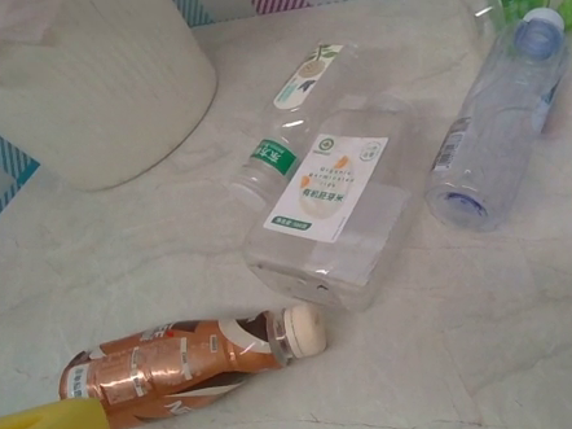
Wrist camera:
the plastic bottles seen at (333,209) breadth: 87 millimetres
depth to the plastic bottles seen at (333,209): 327 millimetres
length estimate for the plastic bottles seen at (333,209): 162 millimetres
